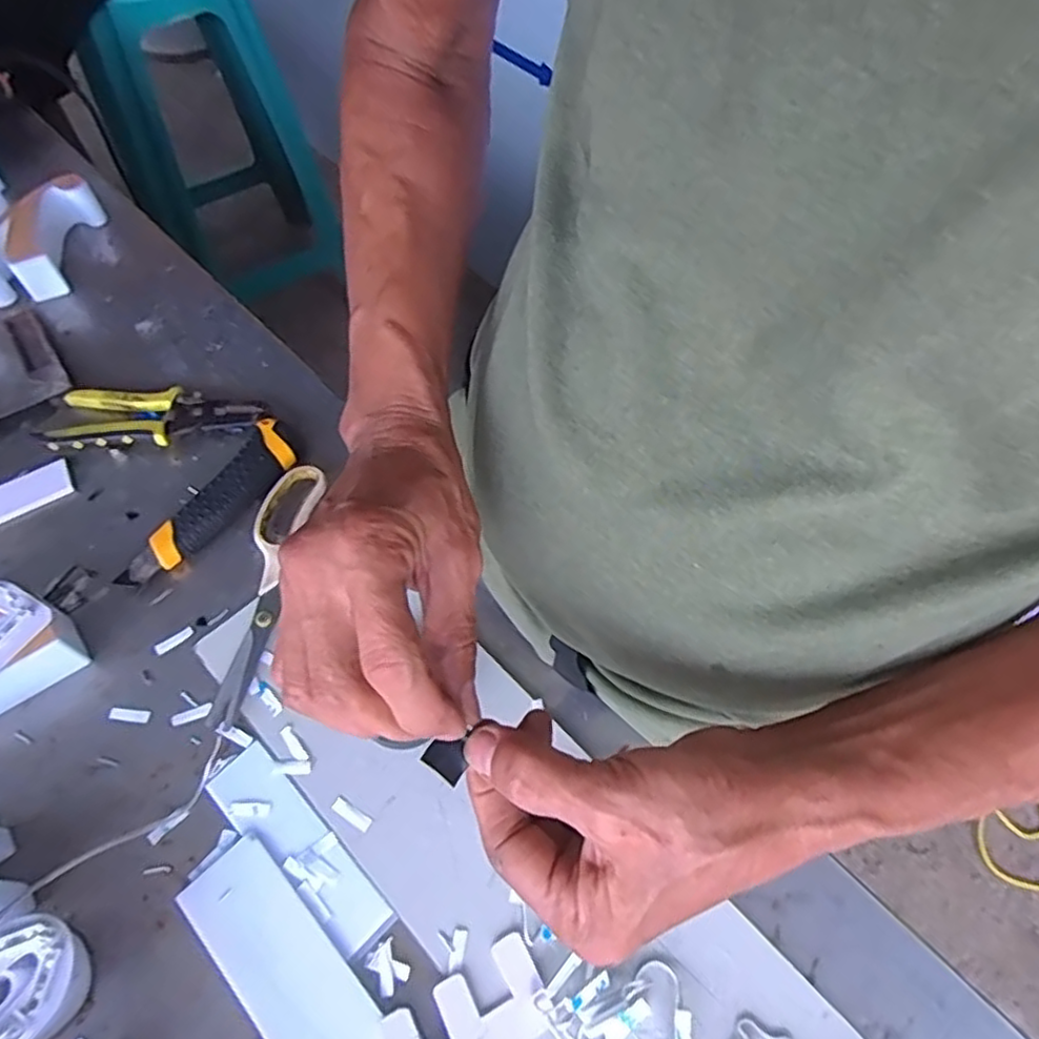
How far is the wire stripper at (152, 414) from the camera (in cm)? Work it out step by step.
Edge pixels: (44, 421), (271, 416)
True size across the view: about 18.1 cm
Size in the image = sqrt((271 - 44)^2 + (421 - 416)^2) = 227 px
Focal length: about 700 px
Distance = focal length * true size / size in the image = 700 * 18.1 / 227 = 55.8 cm
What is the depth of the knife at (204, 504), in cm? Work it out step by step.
Edge pixels: (276, 419), (123, 584)
True size across the view: about 16.6 cm
Size in the image = sqrt((276 - 123)^2 + (584 - 419)^2) = 225 px
Distance = focal length * true size / size in the image = 700 * 16.6 / 225 = 51.6 cm
